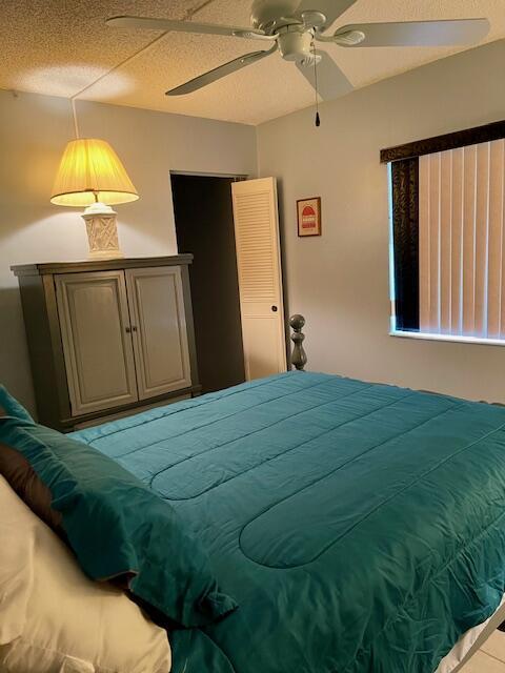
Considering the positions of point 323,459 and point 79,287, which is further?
point 79,287

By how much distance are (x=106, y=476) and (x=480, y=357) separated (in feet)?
9.08

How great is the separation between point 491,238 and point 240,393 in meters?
1.90

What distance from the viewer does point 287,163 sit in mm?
4117

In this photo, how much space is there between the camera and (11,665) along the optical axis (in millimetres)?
688

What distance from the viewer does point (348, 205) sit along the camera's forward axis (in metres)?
3.72

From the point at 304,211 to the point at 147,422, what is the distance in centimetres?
261

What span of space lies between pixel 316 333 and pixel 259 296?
636mm

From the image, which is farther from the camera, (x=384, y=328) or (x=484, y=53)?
(x=384, y=328)

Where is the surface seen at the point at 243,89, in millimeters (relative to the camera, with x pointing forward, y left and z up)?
(3328, 63, 1750)

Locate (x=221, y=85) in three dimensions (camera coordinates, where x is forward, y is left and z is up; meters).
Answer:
(3.22, 0.21, 1.72)

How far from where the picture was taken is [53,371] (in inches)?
108

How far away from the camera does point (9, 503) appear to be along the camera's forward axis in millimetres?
967

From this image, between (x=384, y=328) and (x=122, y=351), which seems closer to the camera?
(x=122, y=351)

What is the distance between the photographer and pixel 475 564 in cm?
126

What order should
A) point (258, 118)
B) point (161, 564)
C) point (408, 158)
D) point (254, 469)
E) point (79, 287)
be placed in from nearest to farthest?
point (161, 564), point (254, 469), point (79, 287), point (408, 158), point (258, 118)

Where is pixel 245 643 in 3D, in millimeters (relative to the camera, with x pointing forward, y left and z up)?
(905, 13, -592)

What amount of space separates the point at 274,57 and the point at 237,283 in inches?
91.5

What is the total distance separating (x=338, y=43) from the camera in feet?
5.90

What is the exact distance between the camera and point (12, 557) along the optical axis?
78cm

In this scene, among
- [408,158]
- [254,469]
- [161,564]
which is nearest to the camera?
[161,564]

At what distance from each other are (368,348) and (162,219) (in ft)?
6.44

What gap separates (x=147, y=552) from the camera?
91 centimetres
